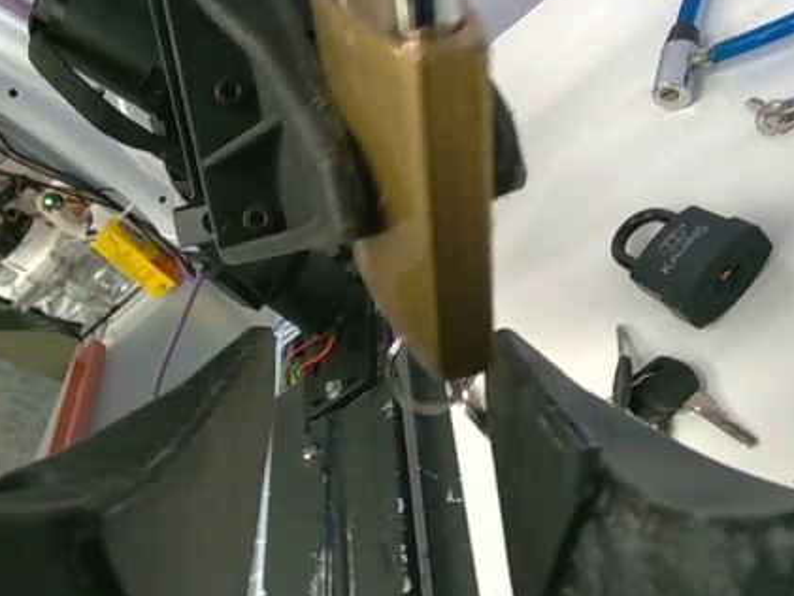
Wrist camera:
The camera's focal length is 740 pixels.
the black padlock at <702, 261> lateral side vs the fingertips: right
the key at <777, 117> offset from gripper (L/R) (centimetres; count right as positive): 22
sensor-to-black padlock at <702, 261> distance (centimetres): 36
